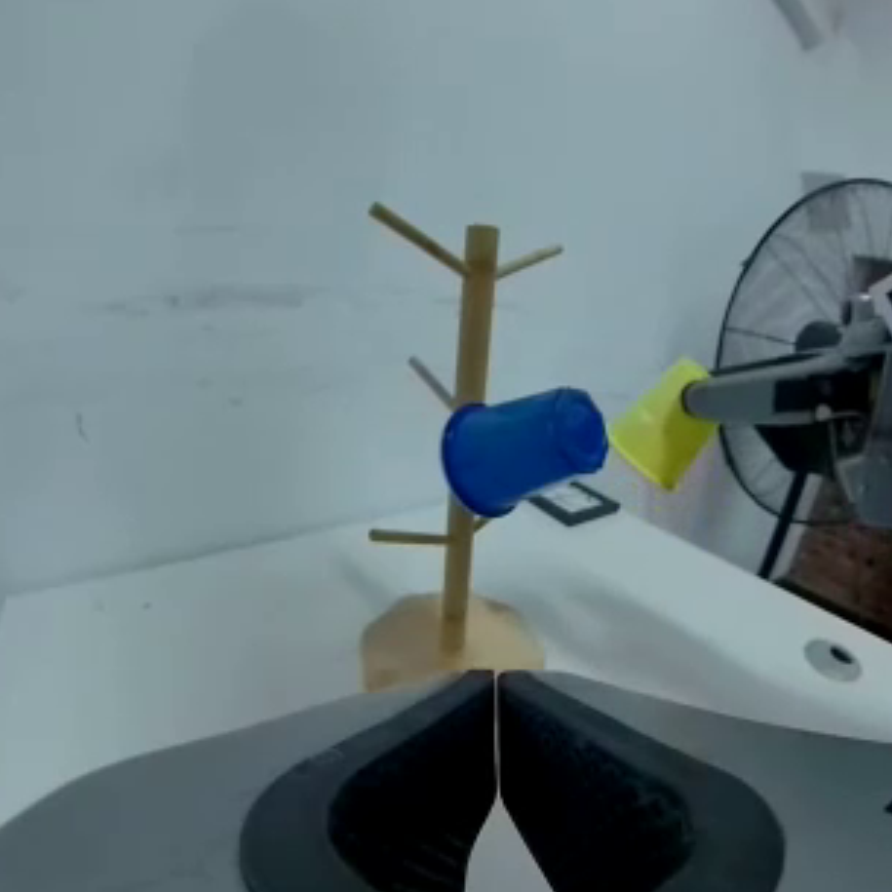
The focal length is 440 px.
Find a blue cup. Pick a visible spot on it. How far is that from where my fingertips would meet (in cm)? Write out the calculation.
Where the fingertips would meet: at (516, 663), depth ≈ 11.0 cm
Blue cup: at (522, 446), depth ≈ 23.0 cm
Forward = object depth - fingertip depth = 23.0 - 11.0 = 12.0 cm
Right of the fingertips ≈ 1.1 cm
Down from the fingertips ≈ -6.1 cm
Distance = √(forward² + right² + down²) = √(12.0² + 1.1² + (-6.1)²) = 13.5 cm
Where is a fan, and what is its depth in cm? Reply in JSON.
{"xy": [846, 232], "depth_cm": 71.3}
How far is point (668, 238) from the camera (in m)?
0.796
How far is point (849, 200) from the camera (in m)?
0.661
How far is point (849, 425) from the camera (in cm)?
21.7
